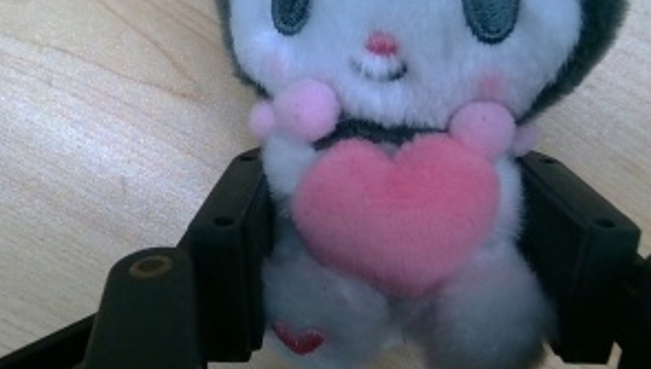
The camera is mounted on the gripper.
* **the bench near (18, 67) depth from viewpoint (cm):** 11.8
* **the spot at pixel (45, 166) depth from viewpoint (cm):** 12.1
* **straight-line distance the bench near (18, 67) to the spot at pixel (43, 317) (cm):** 6.2
